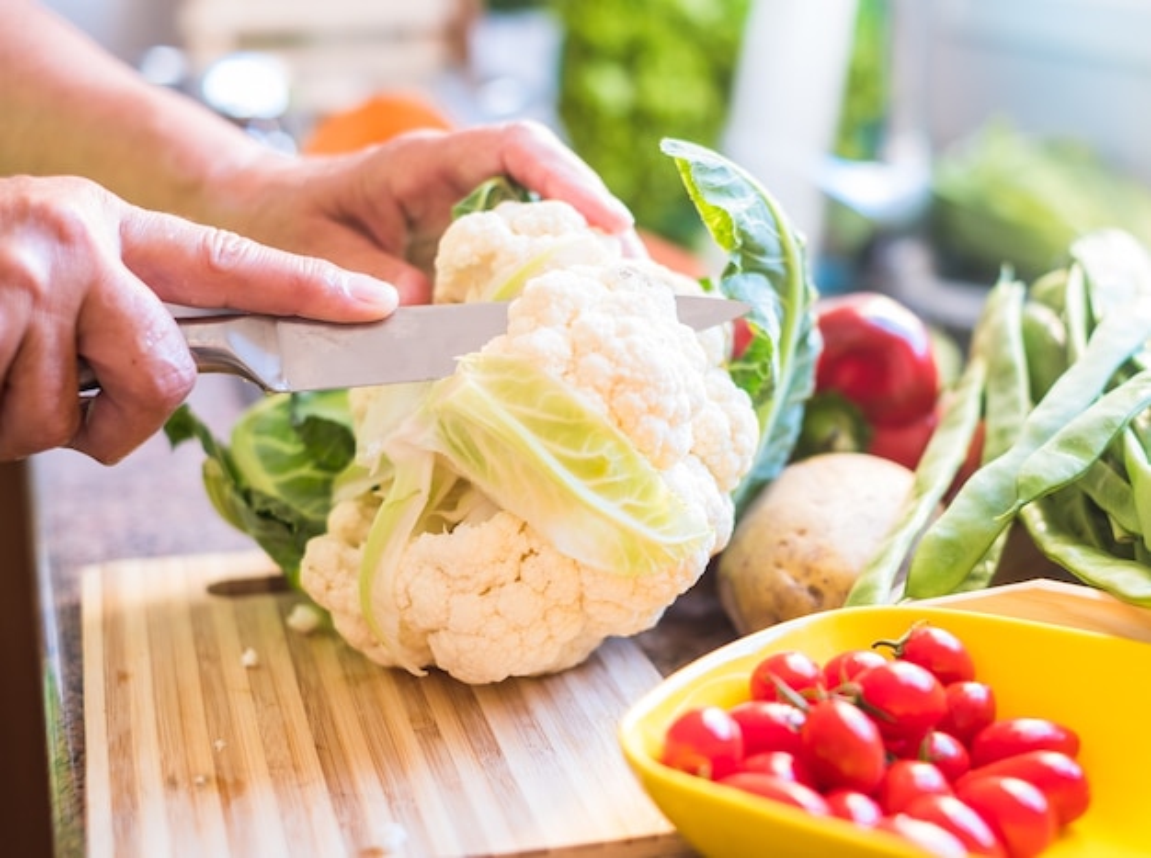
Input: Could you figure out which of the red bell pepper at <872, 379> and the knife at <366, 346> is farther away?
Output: the red bell pepper
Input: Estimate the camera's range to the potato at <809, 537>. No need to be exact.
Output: about 80 centimetres
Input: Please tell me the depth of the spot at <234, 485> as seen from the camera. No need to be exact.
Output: about 84 centimetres
